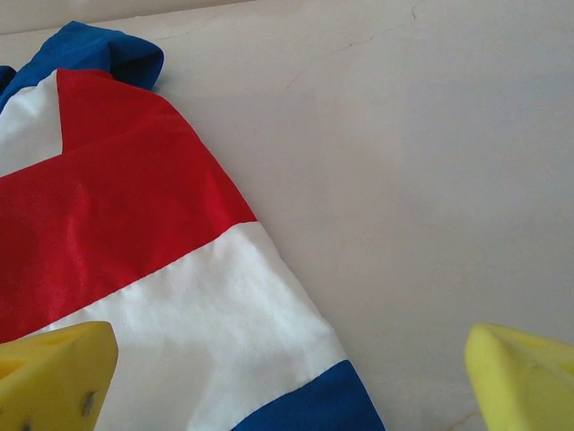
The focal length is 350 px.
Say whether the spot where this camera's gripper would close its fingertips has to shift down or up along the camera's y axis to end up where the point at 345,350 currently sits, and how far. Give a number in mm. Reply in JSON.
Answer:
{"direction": "down", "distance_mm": 25}

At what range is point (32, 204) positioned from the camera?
168 mm

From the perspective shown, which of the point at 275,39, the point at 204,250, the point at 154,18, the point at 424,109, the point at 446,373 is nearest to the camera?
the point at 446,373

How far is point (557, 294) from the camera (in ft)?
0.490

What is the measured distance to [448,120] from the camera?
225 millimetres

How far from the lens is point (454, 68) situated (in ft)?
0.842

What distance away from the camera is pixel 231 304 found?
0.531ft

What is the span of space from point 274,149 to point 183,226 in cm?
8.9

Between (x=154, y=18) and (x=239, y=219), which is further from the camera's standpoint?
(x=154, y=18)

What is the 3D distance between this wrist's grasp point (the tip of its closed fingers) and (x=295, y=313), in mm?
58

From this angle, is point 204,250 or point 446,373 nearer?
point 446,373

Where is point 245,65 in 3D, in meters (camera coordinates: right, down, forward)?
(-0.036, -0.134, 0.314)

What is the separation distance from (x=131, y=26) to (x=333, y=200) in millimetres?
374

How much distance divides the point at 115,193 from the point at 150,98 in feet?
0.311

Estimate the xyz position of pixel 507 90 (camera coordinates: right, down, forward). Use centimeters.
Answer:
(14.8, -8.3, 23.2)

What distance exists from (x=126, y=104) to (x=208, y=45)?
0.510 ft

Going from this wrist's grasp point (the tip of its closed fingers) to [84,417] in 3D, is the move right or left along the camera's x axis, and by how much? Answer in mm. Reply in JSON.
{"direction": "left", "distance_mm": 49}

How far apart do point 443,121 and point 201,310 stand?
0.609 ft

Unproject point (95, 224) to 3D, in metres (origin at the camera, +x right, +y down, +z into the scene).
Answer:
(-0.093, 0.004, 0.172)

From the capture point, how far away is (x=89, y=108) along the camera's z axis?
0.733 ft

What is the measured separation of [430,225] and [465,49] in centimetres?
17.1

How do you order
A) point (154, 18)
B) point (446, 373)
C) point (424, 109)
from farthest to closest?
point (154, 18)
point (424, 109)
point (446, 373)

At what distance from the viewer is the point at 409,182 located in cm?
20.0

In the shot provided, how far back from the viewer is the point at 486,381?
8.5 cm

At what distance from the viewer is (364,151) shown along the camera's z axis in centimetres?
22.2

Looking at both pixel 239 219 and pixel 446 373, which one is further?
pixel 239 219

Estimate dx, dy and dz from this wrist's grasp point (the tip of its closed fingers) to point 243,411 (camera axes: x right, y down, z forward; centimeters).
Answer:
(-1.7, 4.1, 3.8)
